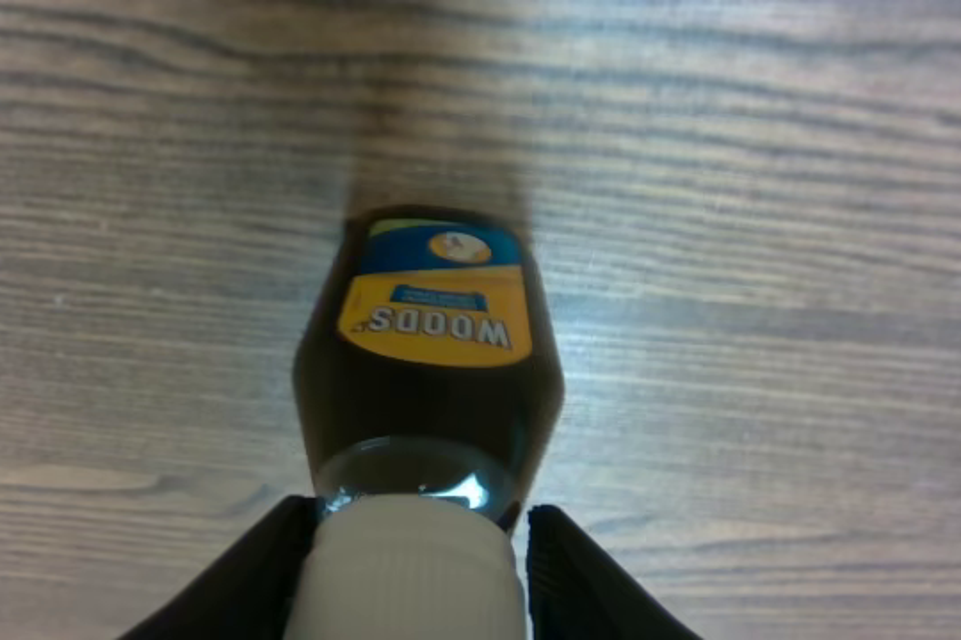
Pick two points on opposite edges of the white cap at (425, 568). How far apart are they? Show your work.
Actual size ≈ 2.8 cm
Edge pixels: (303, 568), (513, 568)
Size in the image = 513 - 303 = 210 px
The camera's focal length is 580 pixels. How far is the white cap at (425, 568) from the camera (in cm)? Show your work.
Depth = focal length · actual size / size in the image = 580 · 2.8 / 210 = 7.7 cm
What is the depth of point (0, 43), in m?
0.13
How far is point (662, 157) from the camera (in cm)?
13.8
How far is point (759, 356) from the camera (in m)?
0.17
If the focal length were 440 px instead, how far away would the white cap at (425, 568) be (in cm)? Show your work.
Depth = focal length · actual size / size in the image = 440 · 2.8 / 210 = 5.9 cm
